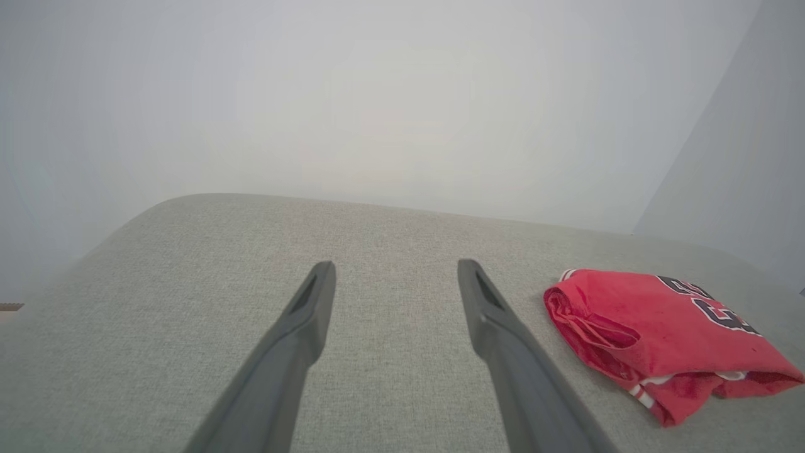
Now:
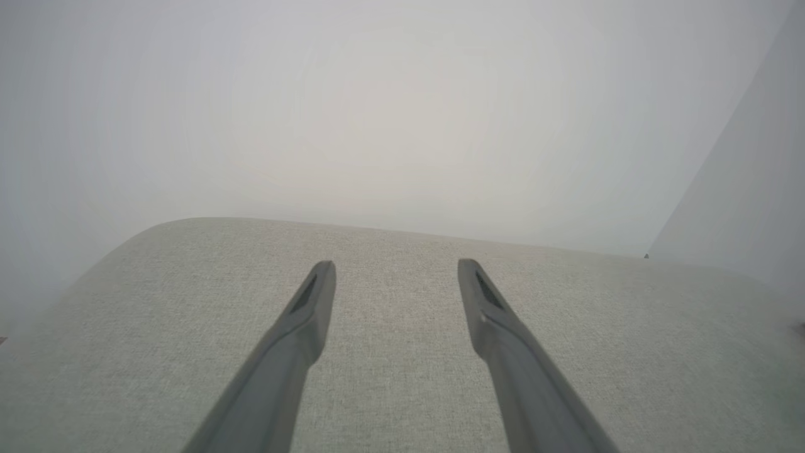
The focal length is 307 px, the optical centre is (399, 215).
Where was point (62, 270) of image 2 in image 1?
[75, 249]
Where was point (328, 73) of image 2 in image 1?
[325, 59]
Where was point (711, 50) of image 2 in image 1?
[687, 37]
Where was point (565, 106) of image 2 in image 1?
[548, 90]
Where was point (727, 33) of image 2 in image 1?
[703, 20]
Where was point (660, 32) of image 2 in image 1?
[637, 20]
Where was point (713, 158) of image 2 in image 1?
[692, 141]
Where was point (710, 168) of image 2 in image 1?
[689, 151]
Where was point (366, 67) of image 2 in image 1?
[361, 54]
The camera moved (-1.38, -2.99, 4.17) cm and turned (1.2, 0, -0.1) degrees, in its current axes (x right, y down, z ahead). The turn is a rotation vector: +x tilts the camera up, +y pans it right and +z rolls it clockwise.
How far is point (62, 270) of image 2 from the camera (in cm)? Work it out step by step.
Same point in image 1: (75, 249)
Lens distortion: too large to triangulate
Depth ≈ 65.3 cm
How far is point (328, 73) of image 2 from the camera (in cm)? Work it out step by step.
Same point in image 1: (325, 59)
Lens distortion: small
Without the rotation = (325, 59) rotated by (-1.2, 0, 0.1) degrees = (326, 67)
Disparity in y = 67 − 73 = -6 px, too small to triangulate
Depth ≈ 50.3 cm
